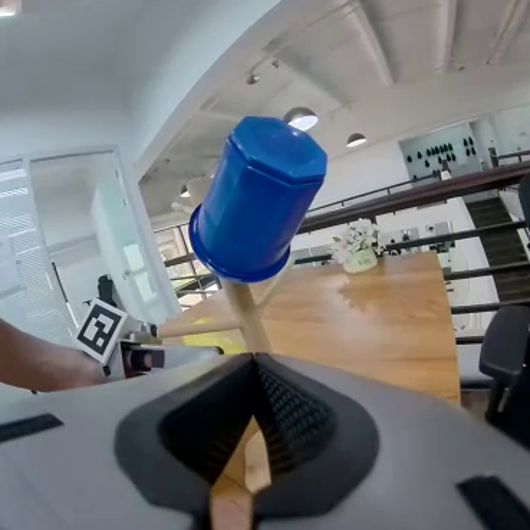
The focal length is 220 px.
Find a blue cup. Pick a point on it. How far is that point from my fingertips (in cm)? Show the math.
Where the fingertips would meet: pixel (245, 351), depth ≈ 10.7 cm
Blue cup: pixel (272, 171), depth ≈ 8.3 cm
Forward = object depth - fingertip depth = 8.3 - 10.7 = -2.4 cm
Right of the fingertips ≈ 1.2 cm
Down from the fingertips ≈ -8.4 cm
Total distance = sqrt(forward^2 + right^2 + down^2) = sqrt((-2.4)^2 + 1.2^2 + (-8.4)^2) = 8.8 cm
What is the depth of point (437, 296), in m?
0.432
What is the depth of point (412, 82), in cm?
405.2
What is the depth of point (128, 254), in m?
2.405
